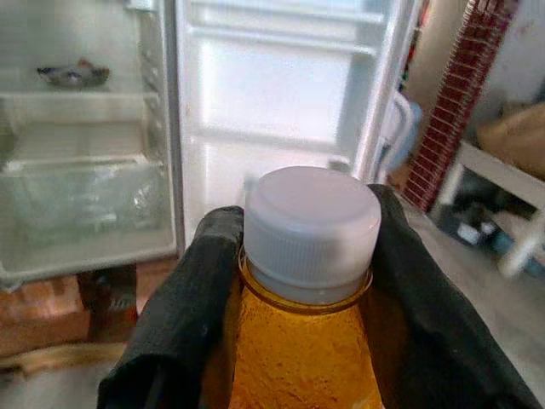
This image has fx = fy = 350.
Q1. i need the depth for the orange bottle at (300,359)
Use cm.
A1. 7.8 cm

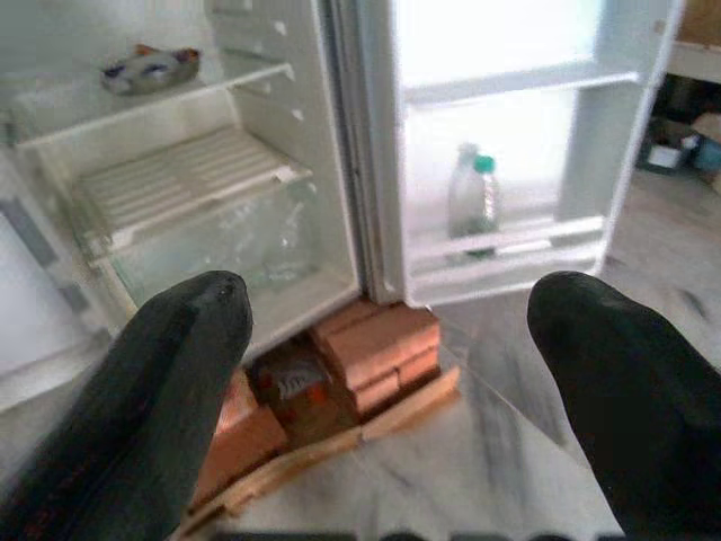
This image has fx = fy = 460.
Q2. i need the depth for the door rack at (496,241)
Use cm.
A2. 71.5 cm

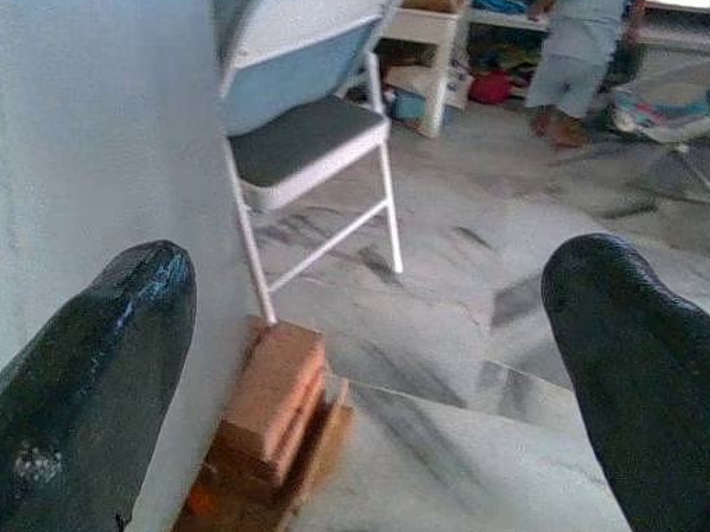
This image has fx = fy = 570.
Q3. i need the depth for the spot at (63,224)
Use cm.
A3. 36.7 cm

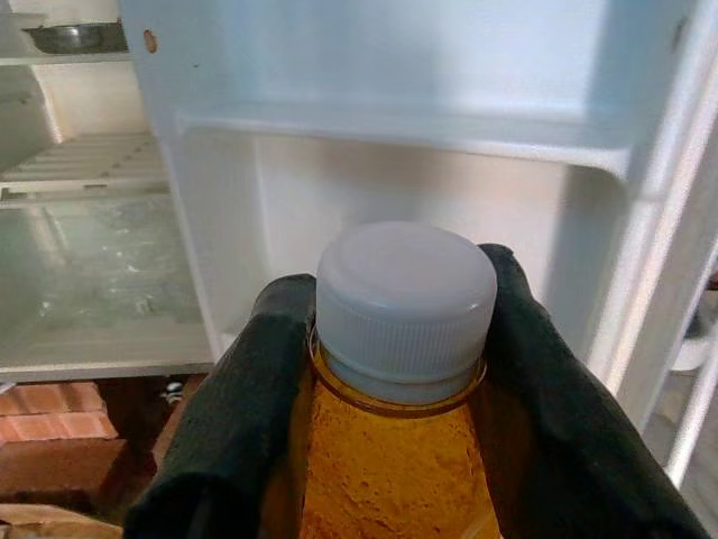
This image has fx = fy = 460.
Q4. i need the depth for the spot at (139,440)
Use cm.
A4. 76.3 cm

